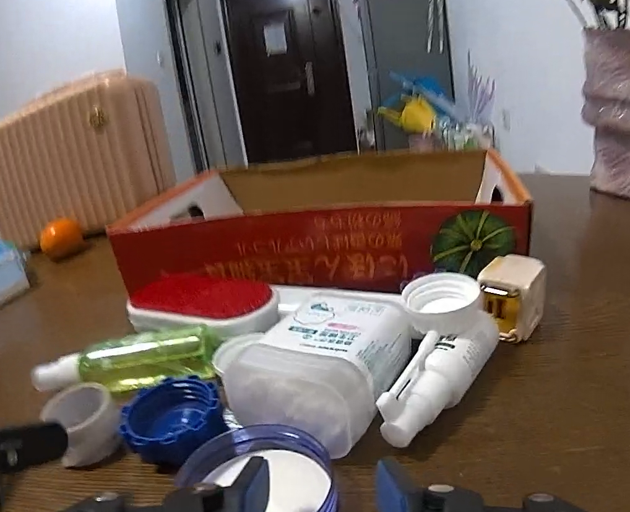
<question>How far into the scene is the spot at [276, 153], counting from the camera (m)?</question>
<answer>Close to 4.980 metres.</answer>
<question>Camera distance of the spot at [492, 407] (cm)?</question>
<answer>Approximately 20.9 centimetres.</answer>
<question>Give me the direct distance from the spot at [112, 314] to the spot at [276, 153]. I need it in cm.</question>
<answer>About 475.3 centimetres apart.</answer>
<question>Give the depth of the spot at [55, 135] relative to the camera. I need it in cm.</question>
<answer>Approximately 59.7 centimetres.</answer>
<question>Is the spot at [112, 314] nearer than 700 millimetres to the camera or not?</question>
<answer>Yep</answer>
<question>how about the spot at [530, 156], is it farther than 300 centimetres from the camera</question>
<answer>Nope</answer>
